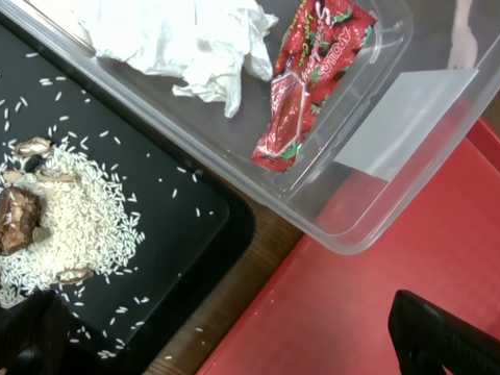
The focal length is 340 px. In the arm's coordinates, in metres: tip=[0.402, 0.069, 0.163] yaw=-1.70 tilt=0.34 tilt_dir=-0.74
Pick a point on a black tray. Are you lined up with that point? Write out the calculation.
Black tray: at (176, 208)
Going straight down, the gripper lands at: (180, 190)
Error right in the image: about -0.003 m
Error up in the image: about -0.015 m
Image right, in the arm's axes = (cos(yaw), sin(yaw)) = (cos(-1.70), sin(-1.70)) = (-0.129, -0.992)
Image up, in the arm's axes = (-sin(yaw), cos(yaw)) = (0.992, -0.129)
Move = error right * image right + error up * image up = -0.003 * (-0.129, -0.992) + (-0.015) * (0.992, -0.129) = (-0.014, 0.005) m
New position = tip + move = (0.402, 0.069) + (-0.014, 0.005) = (0.388, 0.074) m
Distance to move = sqrt((-0.014)^2 + 0.005^2) = 0.015 m
Lined up (within 0.02 m)? 0.015 < 0.02, so yes
